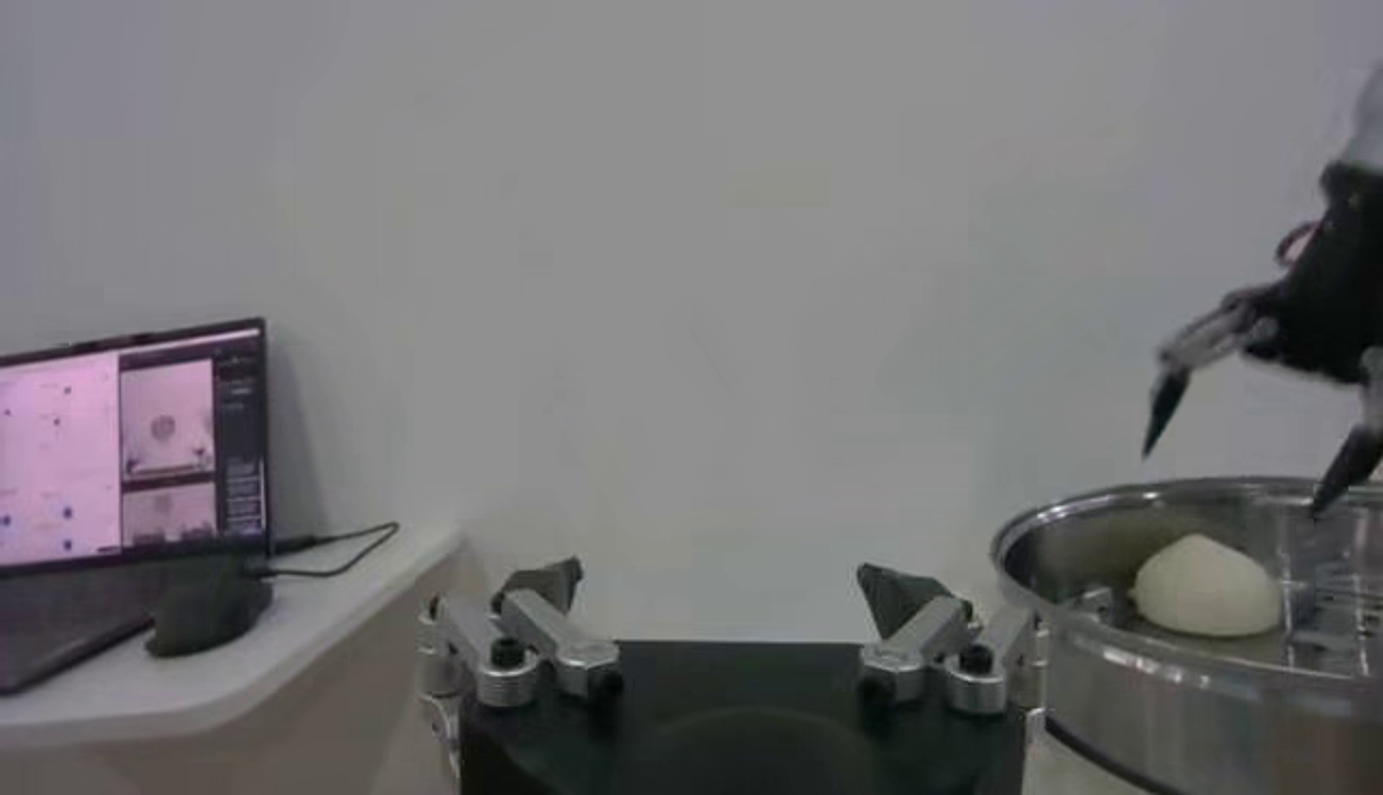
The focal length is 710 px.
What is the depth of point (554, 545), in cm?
74.8
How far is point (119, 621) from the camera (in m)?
0.548
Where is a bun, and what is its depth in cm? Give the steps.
Pixel: (1204, 586)
Edge pixels: (1196, 634), (1226, 544)
Apparent size = √((1226 - 1196)² + (634 - 544)²) = 95 px
Actual size ≈ 6.5 cm
Depth = focal length × actual size / apparent size = 710 × 6.5 / 95 = 48.6 cm
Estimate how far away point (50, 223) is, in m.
0.775
